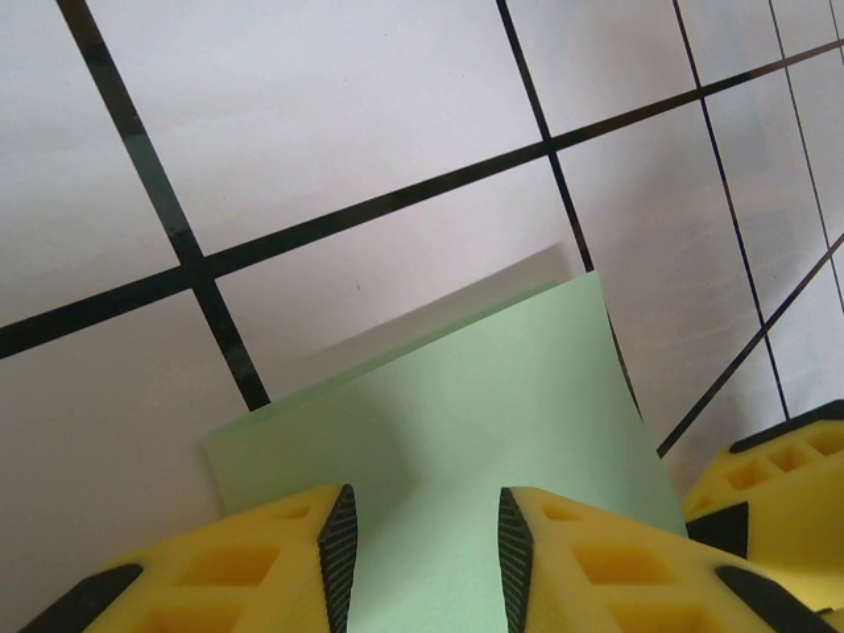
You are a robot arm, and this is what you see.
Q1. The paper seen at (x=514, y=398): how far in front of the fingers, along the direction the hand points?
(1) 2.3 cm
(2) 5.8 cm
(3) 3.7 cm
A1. 3

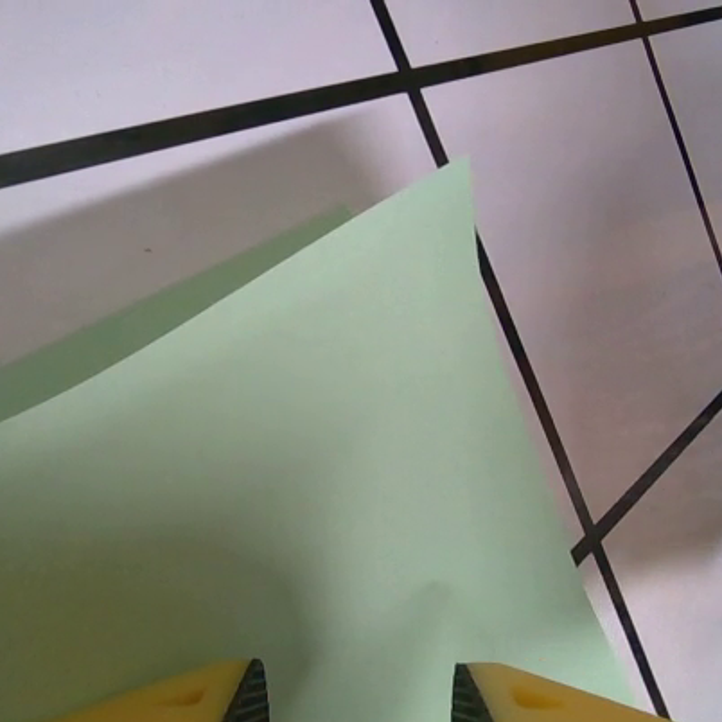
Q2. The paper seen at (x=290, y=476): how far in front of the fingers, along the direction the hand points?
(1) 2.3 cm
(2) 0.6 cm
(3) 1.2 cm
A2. 1

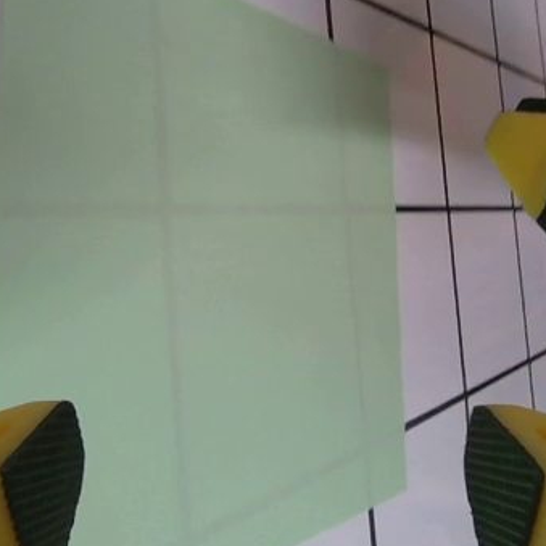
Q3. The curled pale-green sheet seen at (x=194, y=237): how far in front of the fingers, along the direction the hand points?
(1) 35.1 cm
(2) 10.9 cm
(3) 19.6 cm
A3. 2

